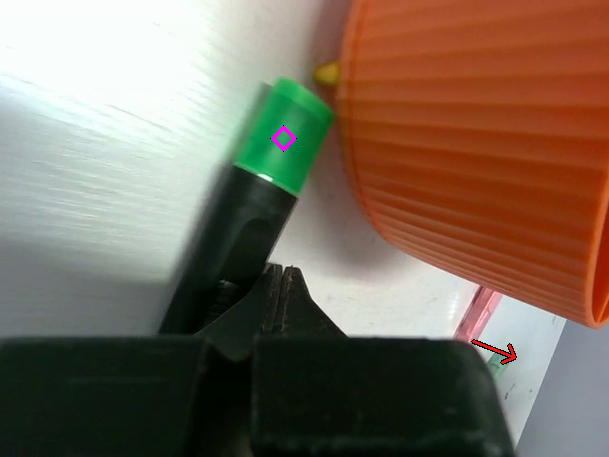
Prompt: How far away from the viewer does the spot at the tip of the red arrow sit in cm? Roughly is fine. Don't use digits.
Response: forty-two centimetres

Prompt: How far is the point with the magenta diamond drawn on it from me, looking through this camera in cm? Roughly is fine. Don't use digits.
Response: twelve centimetres

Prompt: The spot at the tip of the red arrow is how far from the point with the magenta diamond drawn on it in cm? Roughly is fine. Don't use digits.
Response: forty-three centimetres

